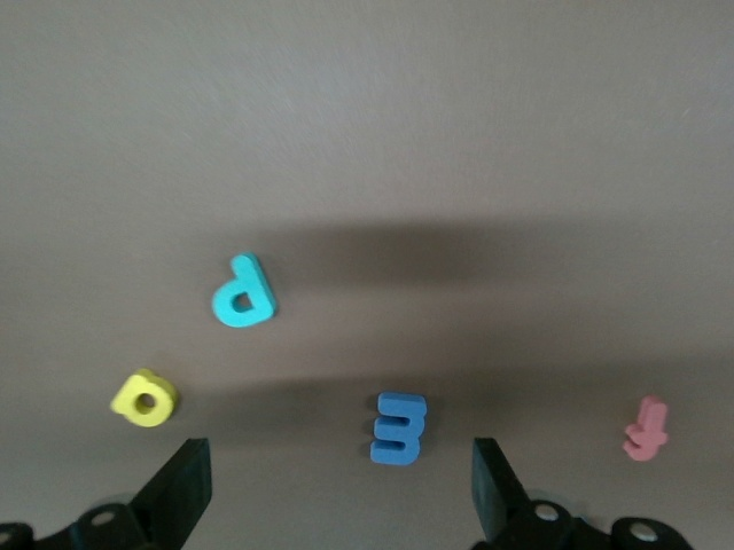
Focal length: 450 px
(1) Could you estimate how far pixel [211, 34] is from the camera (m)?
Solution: 0.183
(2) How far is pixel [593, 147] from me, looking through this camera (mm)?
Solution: 197
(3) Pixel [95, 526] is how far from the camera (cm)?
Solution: 10.0
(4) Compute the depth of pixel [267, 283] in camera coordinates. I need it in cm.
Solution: 20.8
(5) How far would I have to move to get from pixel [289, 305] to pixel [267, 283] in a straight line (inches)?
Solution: 0.6
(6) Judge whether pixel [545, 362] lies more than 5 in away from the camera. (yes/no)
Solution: Yes.
